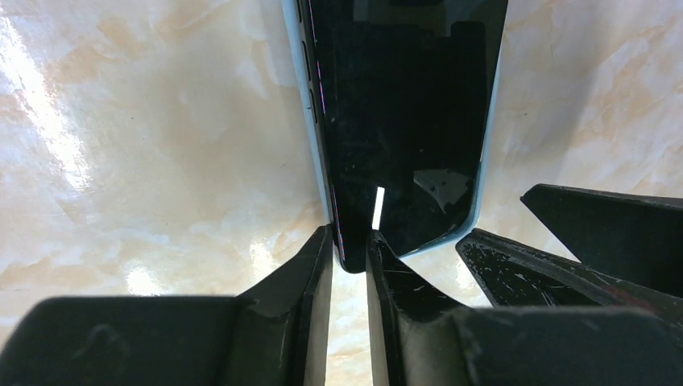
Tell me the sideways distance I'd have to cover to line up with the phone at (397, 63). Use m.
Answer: Right by 0.018 m.
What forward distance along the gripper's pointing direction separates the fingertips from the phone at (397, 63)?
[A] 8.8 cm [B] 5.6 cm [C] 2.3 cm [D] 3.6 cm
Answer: D
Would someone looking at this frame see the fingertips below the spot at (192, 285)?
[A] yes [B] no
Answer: B
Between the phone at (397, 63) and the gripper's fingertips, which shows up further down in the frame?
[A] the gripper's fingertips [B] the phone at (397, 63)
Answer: A
